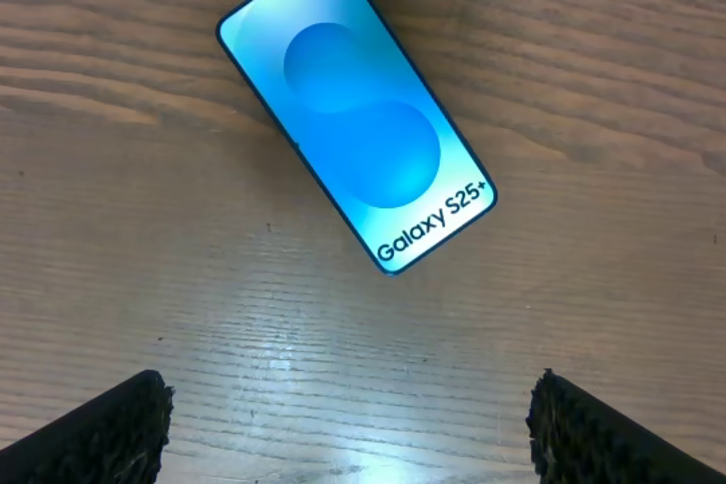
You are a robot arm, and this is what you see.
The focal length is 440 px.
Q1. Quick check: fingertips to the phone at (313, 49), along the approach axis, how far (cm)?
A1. ~16.7 cm

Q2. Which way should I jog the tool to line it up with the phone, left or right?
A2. left

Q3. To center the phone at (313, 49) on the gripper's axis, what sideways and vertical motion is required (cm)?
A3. left by 2.0 cm and up by 6.3 cm

